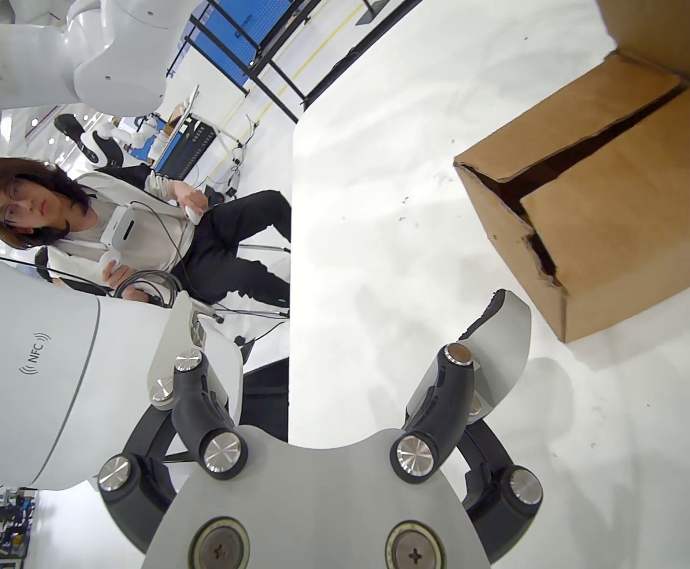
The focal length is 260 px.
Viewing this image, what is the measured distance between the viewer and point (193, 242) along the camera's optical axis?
0.921 metres

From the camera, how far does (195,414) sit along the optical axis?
2.55 inches

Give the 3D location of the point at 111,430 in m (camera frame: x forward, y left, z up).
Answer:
(0.230, 0.211, -0.155)

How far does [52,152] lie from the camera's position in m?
3.066

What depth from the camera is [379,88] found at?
1.170 ft

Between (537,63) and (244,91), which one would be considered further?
(244,91)

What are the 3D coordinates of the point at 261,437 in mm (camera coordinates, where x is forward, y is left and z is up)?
(60, 17, -40)

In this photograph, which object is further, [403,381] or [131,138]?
[131,138]

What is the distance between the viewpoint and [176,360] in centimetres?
8.6

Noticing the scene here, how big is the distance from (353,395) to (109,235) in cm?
93.2

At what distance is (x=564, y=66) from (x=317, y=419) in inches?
13.95

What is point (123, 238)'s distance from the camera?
0.802 meters

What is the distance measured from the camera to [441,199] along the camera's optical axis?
0.221 meters

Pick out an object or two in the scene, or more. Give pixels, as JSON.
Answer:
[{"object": "carton", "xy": [593, 215]}]

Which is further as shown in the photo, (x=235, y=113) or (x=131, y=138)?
(x=235, y=113)

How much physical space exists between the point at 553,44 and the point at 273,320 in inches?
50.88

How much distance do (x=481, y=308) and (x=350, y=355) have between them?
11.2 cm

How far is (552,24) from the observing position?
8.01 inches
